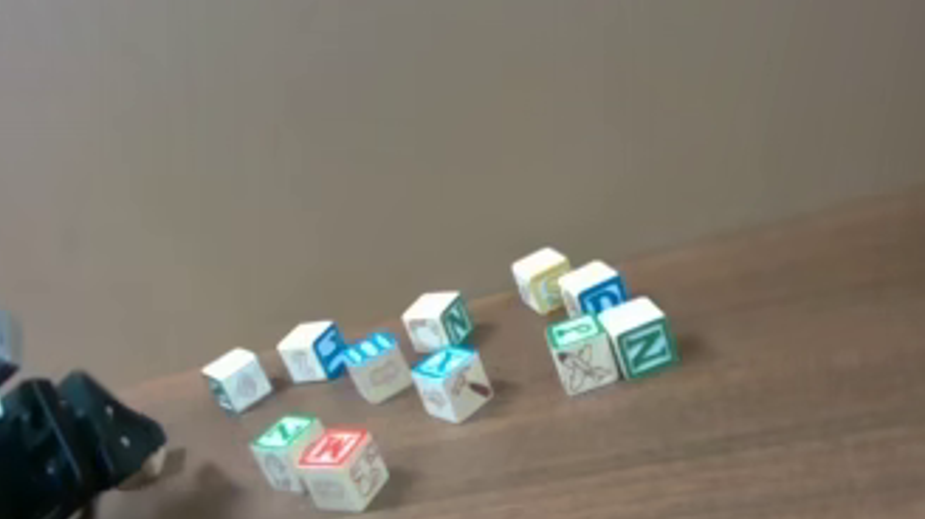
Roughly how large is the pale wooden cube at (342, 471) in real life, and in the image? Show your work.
Real size ≈ 4.2 cm
Edge pixels: (324, 435), (361, 508)
Apparent size = √((361 − 324)² + (508 − 435)²) = 82 px
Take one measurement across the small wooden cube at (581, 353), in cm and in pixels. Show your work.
Real size ≈ 3.8 cm
Edge pixels: (571, 320), (593, 387)
Apparent size = √((593 − 571)² + (387 − 320)²) = 71 px
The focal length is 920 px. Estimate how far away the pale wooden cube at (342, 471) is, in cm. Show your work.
Depth = focal length × real size ÷ apparent size = 920 × 4.2 ÷ 82 = 47.1 cm
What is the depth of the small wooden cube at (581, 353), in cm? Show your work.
Depth = focal length × real size ÷ apparent size = 920 × 3.8 ÷ 71 = 49.2 cm
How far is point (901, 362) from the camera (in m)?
0.423
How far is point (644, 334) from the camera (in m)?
0.479
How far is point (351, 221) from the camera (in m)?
0.645
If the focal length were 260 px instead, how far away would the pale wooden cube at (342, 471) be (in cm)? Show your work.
Depth = focal length × real size ÷ apparent size = 260 × 4.2 ÷ 82 = 13.3 cm
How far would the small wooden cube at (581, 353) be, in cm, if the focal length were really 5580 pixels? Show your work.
Depth = focal length × real size ÷ apparent size = 5580 × 3.8 ÷ 71 = 298.6 cm
